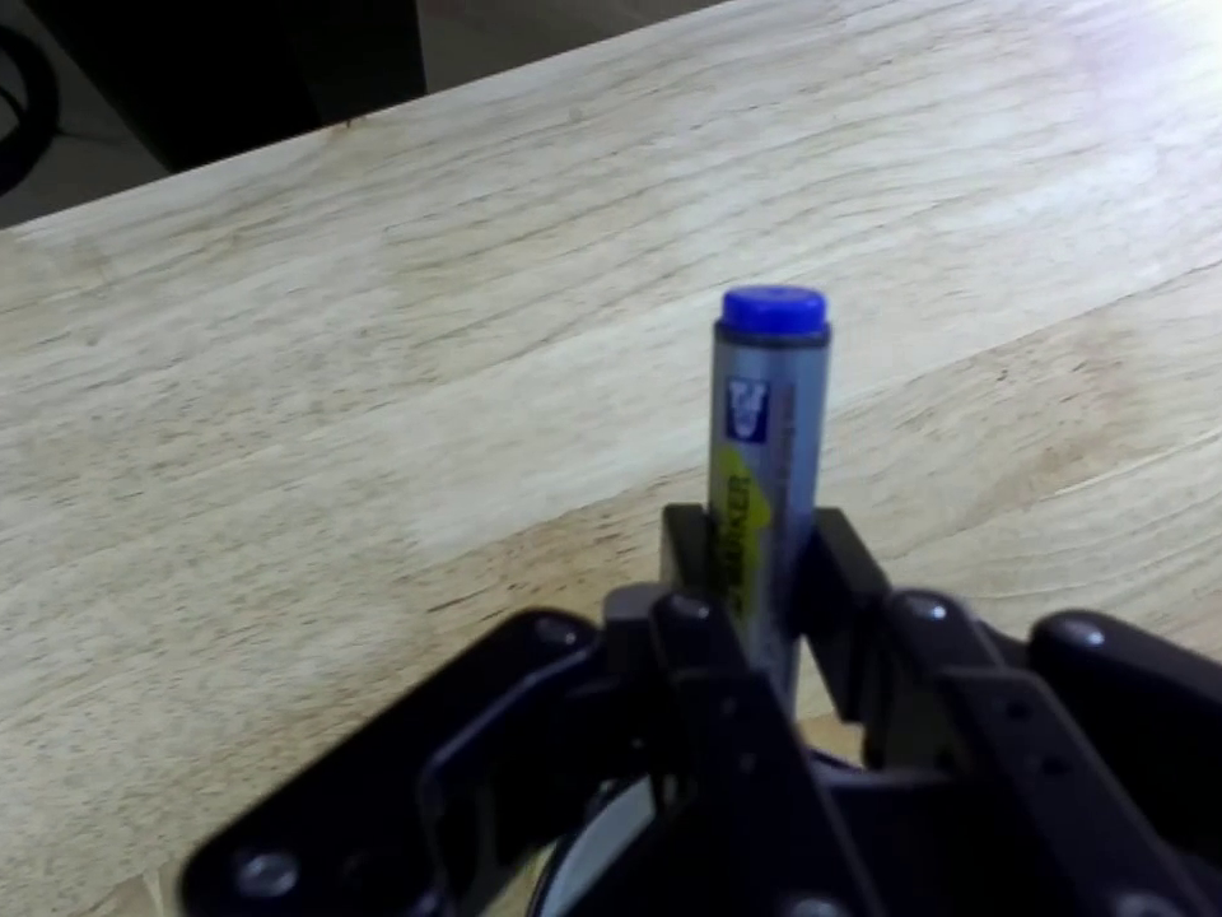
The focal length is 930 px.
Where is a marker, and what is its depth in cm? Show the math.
Location: (770, 352)
Opposite edges: (709, 491), (813, 499)
Span in the image = √((813 - 709)² + (499 - 491)²) = 104 px
Real span ≈ 1.7 cm
Distance = focal length · real span / span in the image = 930 · 1.7 / 104 = 15.2 cm
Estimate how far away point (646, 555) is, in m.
0.290
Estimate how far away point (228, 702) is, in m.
0.272
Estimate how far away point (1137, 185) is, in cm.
32.2
